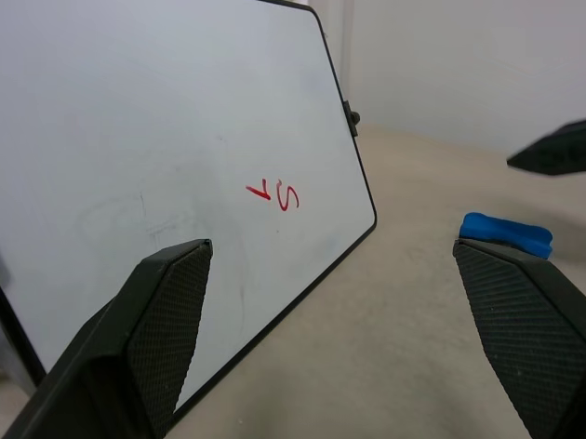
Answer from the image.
farther from lens, the spot at (352, 178) or the drawings at (276, 192):
the spot at (352, 178)
depth of the spot at (25, 220):
128 millimeters
depth to the spot at (225, 215):
202 millimeters
the spot at (3, 98) distance from lens:
128 millimeters
spatial distance the drawings at (276, 192) to the spot at (25, 220):
141 millimeters
nearer the camera, the spot at (35, 152) or the spot at (461, 418):
the spot at (35, 152)
the spot at (302, 135) range from camera:
272 millimeters
